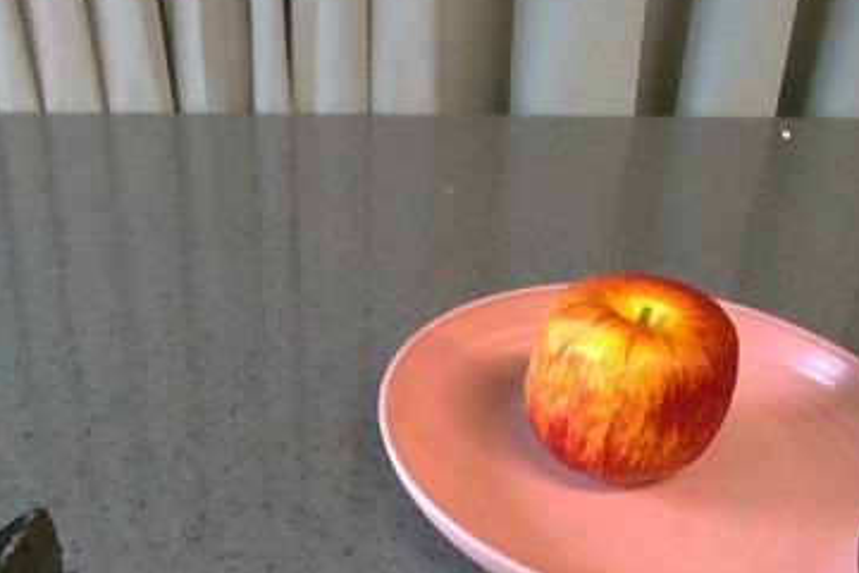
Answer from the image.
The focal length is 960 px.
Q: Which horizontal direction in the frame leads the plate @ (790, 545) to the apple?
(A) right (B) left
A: B
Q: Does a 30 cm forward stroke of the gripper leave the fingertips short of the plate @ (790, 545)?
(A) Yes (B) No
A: B
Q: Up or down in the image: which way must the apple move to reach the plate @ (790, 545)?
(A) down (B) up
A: A
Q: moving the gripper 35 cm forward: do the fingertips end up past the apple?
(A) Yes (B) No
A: A
